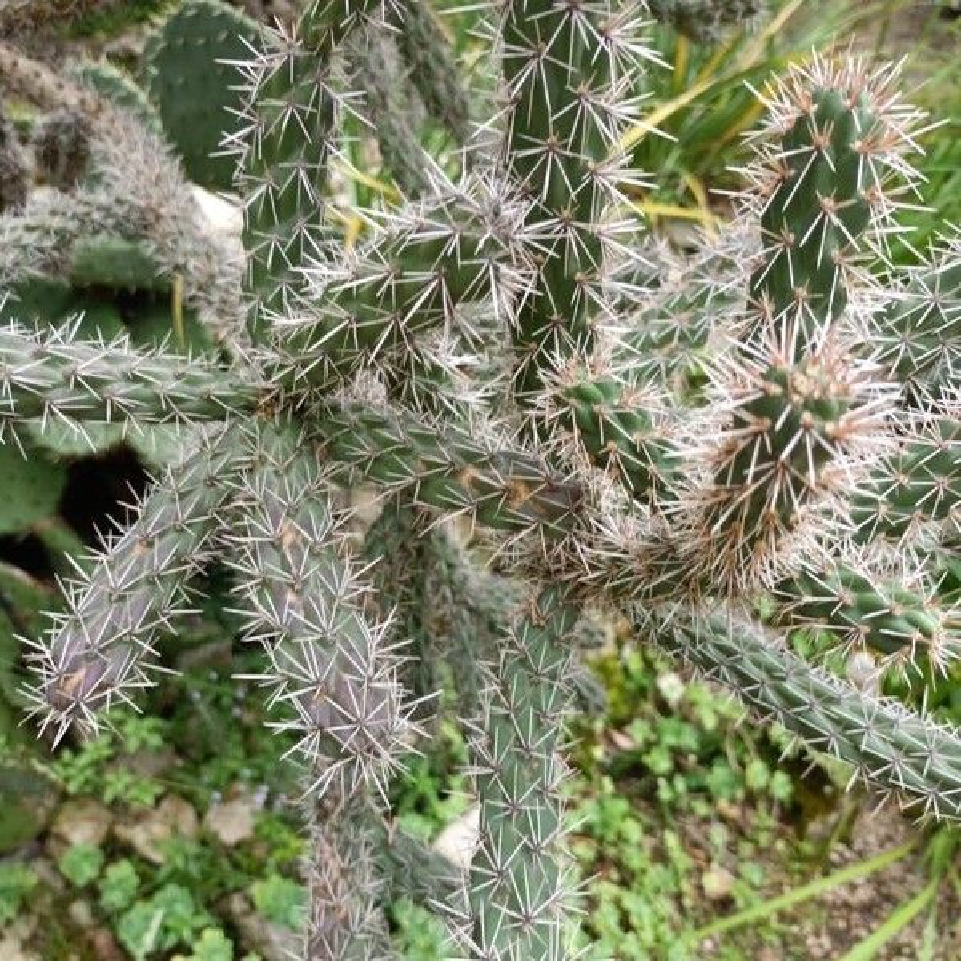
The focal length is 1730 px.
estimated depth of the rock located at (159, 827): 44.0 in
